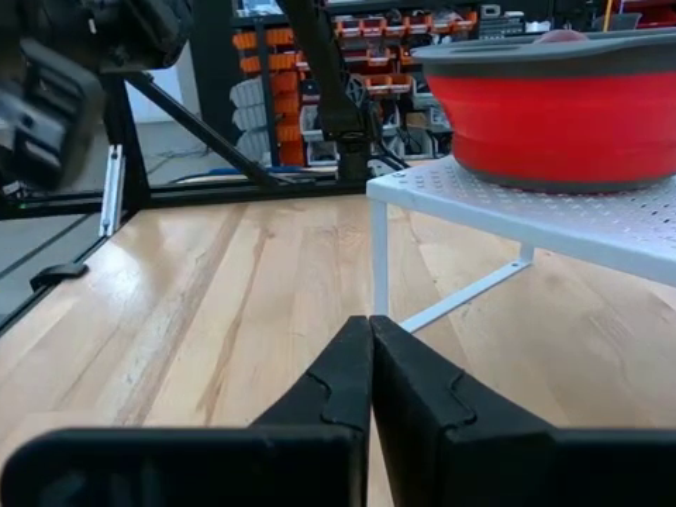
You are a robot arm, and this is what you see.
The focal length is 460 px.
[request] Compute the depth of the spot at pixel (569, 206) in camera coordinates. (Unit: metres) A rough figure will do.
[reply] about 0.25 m
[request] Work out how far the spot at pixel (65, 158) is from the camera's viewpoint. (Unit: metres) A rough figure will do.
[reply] about 0.19 m
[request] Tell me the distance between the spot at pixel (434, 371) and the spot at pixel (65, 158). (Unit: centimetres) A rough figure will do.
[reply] about 18 cm
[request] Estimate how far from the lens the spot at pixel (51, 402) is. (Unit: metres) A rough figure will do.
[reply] about 0.33 m
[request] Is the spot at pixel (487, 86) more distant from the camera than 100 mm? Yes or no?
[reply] yes
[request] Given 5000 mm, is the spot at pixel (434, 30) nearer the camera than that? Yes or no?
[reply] yes
